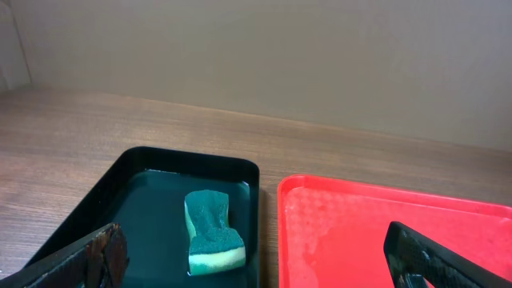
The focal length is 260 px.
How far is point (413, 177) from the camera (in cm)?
47.7
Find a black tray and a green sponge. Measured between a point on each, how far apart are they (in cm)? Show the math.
Black tray: at (136, 198), depth ≈ 33.1 cm
Green sponge: at (218, 248), depth ≈ 25.0 cm
Offset in the image plane ≈ 12.1 cm
Depth offset = 33.1 - 25.0 = 8.1 cm
Distance = sqrt(offset in the image plane^2 + depth offset^2) = sqrt(12.1^2 + 8.1^2) = 14.6 cm
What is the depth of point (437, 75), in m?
0.56
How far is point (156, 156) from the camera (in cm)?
36.7
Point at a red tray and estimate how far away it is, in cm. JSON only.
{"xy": [337, 213], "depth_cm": 36.0}
